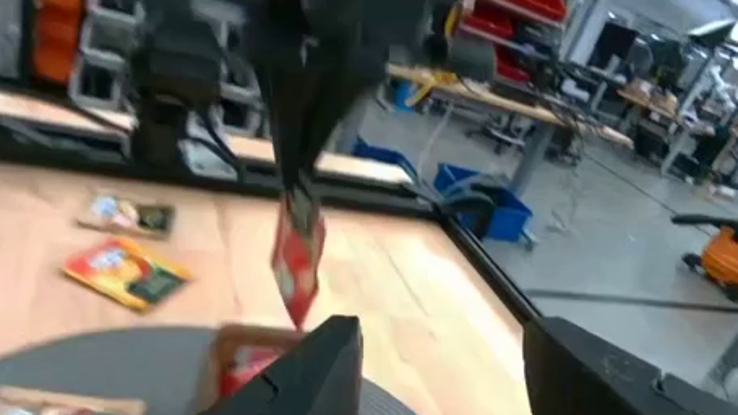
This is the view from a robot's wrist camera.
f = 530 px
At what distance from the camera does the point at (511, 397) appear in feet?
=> 1.4 feet
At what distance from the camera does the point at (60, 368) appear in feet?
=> 1.1 feet
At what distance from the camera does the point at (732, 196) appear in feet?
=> 15.0 feet
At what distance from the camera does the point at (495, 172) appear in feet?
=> 11.3 feet
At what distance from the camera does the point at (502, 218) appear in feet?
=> 8.9 feet
